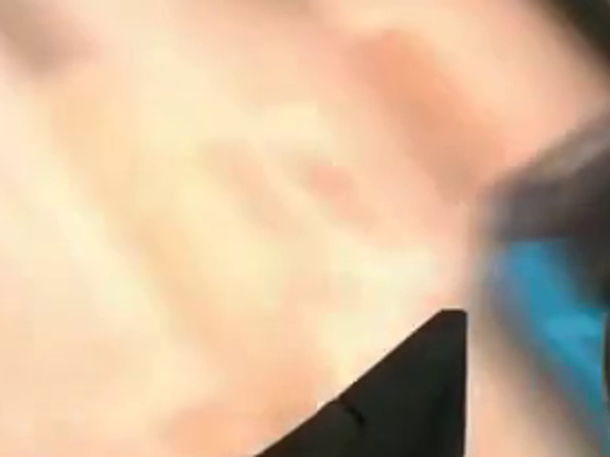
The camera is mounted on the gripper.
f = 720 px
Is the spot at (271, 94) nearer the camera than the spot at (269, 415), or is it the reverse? The spot at (269, 415)
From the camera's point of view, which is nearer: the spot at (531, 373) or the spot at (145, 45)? The spot at (531, 373)
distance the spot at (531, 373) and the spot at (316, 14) Approx. 0.190 m
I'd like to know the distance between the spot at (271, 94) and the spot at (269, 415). Approx. 0.138 m
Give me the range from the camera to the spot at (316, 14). Approx. 0.343 m
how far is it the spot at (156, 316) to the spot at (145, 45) Approx. 0.121 m
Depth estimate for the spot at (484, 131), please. Approx. 0.321 m
